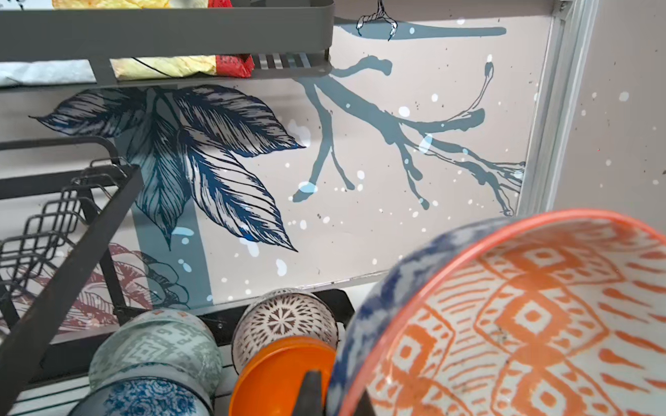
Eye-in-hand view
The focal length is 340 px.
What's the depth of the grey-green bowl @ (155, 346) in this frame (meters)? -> Around 0.319m.
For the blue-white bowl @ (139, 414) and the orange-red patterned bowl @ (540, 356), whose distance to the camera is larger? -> The blue-white bowl.
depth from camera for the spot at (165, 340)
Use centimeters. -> Around 32.4cm.
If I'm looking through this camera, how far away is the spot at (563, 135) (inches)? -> Around 21.8in.
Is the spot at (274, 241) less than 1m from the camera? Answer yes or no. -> Yes.
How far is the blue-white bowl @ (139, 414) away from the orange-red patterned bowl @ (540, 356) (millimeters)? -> Around 345mm.
